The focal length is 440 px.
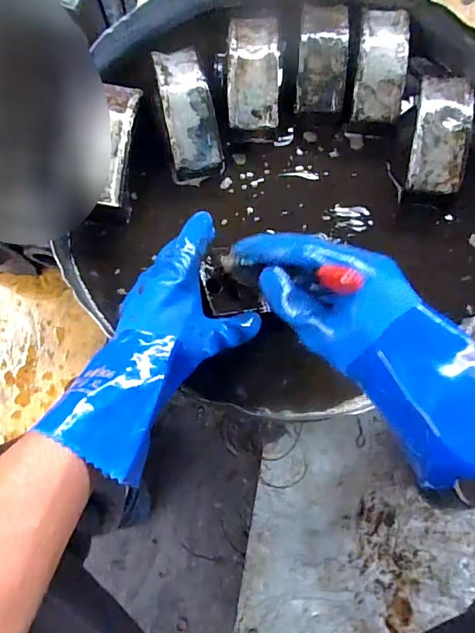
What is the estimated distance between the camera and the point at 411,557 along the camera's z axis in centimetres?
75.4

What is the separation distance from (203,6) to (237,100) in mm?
159

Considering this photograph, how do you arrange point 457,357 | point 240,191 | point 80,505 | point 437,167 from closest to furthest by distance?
1. point 457,357
2. point 80,505
3. point 437,167
4. point 240,191

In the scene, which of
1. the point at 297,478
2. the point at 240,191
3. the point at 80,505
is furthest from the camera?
the point at 297,478

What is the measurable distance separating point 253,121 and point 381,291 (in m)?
0.345

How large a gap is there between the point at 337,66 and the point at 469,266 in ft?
0.957

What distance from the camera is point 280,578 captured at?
0.743m

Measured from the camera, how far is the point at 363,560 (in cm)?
75.2

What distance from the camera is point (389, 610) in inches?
29.21

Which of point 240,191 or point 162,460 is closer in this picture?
point 240,191

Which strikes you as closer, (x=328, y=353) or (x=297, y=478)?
(x=328, y=353)

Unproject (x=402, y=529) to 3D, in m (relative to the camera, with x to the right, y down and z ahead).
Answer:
(0.286, 0.368, 0.764)

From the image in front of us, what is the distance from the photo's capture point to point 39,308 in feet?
3.014

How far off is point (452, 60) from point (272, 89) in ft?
0.767

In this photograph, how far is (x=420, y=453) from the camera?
299 mm

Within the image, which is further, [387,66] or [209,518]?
[209,518]

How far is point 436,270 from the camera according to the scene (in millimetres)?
535

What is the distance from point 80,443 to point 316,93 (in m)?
0.484

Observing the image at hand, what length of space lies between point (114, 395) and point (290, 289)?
15.9 cm

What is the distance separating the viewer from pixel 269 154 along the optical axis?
576 mm

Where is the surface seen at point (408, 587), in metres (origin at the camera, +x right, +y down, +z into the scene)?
(0.290, 0.459, 0.748)

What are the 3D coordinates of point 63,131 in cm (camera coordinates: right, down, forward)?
(-20.5, -21.8, 52.0)

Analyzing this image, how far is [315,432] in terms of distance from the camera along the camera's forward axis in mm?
797
